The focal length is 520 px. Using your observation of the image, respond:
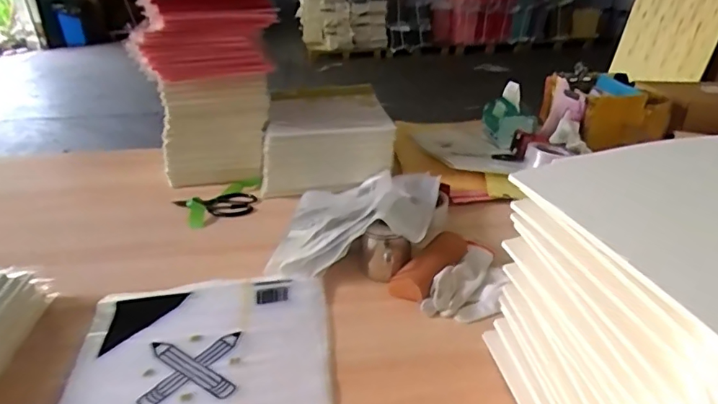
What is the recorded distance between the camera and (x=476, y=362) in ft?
2.229

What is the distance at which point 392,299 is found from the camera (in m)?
0.783

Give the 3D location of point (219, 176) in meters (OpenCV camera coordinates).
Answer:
(-0.297, -0.055, 1.109)

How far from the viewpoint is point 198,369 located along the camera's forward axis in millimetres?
659

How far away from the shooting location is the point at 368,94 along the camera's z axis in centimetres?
131.0

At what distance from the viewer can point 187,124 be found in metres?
1.082

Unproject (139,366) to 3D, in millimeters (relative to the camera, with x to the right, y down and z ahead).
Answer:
(-280, 210, 663)

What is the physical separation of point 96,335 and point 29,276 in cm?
12.6

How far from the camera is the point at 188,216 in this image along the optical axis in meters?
1.018

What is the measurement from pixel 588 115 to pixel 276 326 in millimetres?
876

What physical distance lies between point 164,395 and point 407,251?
1.328 feet

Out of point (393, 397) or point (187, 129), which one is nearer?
point (393, 397)

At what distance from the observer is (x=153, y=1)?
3.313ft

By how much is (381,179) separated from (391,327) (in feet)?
1.170

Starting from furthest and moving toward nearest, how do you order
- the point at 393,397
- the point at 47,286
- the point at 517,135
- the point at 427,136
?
1. the point at 427,136
2. the point at 517,135
3. the point at 47,286
4. the point at 393,397

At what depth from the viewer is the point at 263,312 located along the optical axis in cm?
75.9

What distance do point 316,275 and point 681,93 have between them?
1.069 m

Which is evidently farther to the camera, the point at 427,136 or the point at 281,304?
the point at 427,136

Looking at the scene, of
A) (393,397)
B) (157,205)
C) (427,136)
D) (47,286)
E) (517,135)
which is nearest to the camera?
(393,397)

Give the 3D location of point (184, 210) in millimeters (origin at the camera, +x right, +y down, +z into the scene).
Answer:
(-349, 17, 1039)

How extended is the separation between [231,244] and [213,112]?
307 mm

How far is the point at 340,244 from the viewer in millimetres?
791

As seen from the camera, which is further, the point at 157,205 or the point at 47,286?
the point at 157,205
